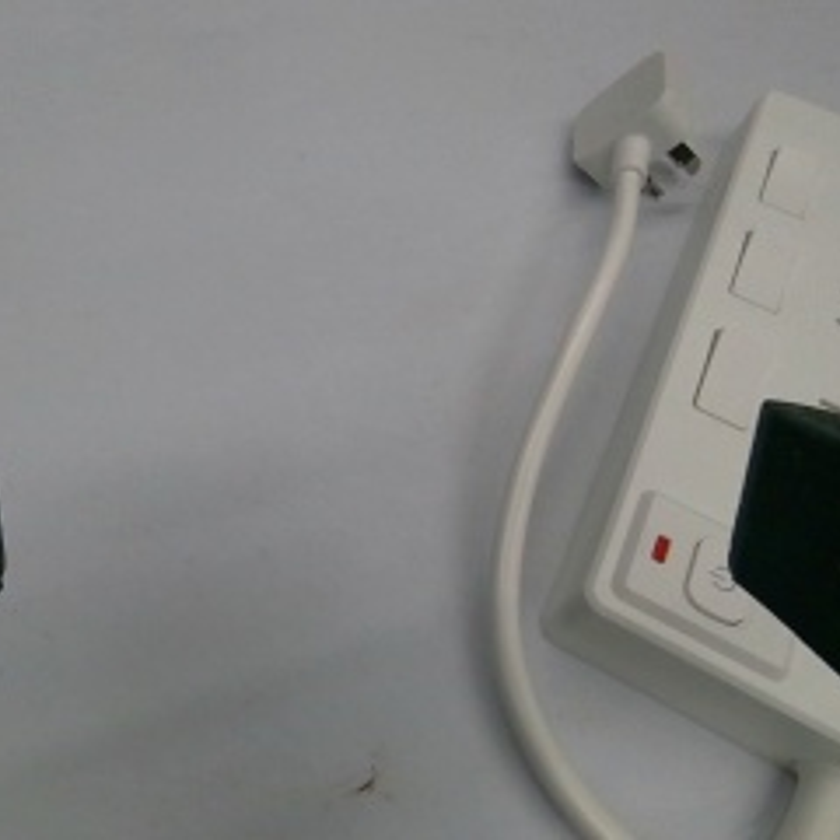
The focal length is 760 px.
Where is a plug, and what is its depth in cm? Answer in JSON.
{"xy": [631, 113], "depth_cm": 24.0}
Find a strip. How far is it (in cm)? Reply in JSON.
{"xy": [834, 316], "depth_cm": 20.7}
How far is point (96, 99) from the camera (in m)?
0.257
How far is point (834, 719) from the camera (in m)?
0.152
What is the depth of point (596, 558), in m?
0.165
